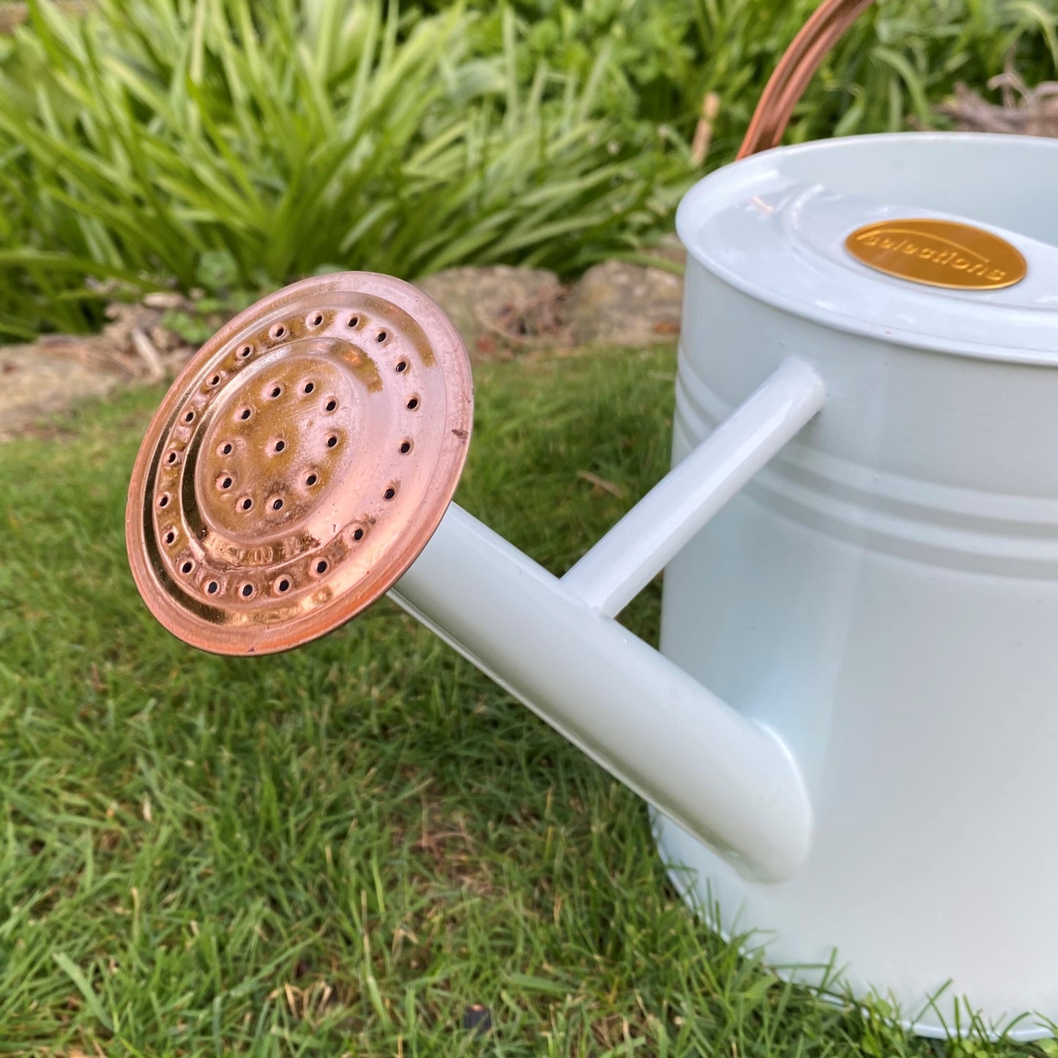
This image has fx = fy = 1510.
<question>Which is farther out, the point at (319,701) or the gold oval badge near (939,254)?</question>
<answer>point at (319,701)</answer>
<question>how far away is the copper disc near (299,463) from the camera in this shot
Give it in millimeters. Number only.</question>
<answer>412</answer>
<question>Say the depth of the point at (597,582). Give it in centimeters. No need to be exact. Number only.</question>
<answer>43</answer>
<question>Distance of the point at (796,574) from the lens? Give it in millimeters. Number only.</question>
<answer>476</answer>
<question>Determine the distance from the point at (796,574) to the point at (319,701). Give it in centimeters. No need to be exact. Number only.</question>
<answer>26</answer>
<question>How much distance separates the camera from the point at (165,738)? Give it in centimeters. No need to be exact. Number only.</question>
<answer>65</answer>
